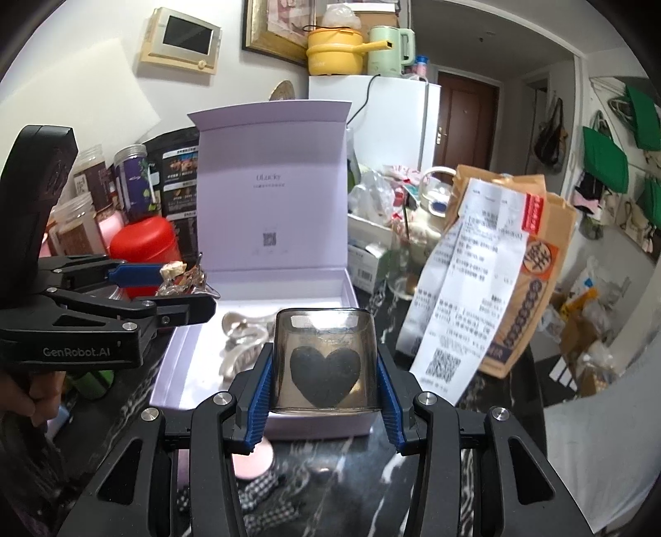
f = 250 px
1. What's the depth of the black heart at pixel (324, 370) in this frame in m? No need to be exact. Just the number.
0.10
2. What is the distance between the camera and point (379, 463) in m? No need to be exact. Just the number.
0.20
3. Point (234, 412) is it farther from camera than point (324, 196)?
No
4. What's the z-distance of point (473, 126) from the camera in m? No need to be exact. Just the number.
2.61
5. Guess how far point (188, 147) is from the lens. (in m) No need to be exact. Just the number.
0.31
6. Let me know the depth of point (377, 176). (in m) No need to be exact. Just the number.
0.44
